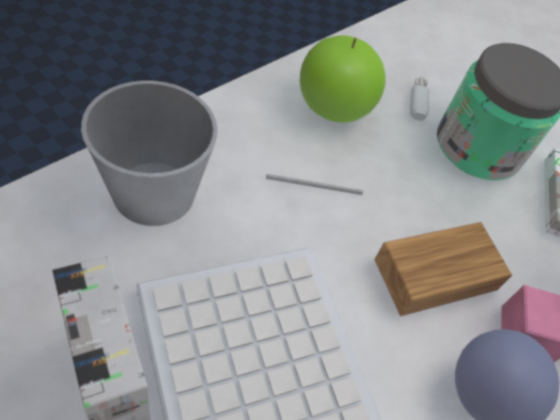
Which one is less deep in the scene, the cup located at (150, 145) or the ball located at (506, 381)?
(A) the ball
(B) the cup
=> A
closest to cam between point (354, 345) and point (70, 146)?
(A) point (70, 146)
(B) point (354, 345)
=> B
Check whether point (213, 214) lies at a greater depth than point (246, 355).
(A) Yes
(B) No
=> A
Depth to point (310, 232), please.
(A) 454 mm
(B) 705 mm
=> A
Tell me how far it is between point (310, 232) and the ball located at (506, 381).
(A) 186 mm
(B) 1481 mm
(C) 741 mm
(D) 371 mm
=> A
Point (295, 67) is how far from the camera?
(A) 1111 mm
(B) 568 mm
=> B
How far does the camera sit from point (191, 144)?
(A) 1934 mm
(B) 720 mm
(C) 439 mm
(D) 1180 mm
=> C
So how far is the cup located at (150, 145) from point (191, 144)?
(A) 36 mm
(B) 25 mm
=> A
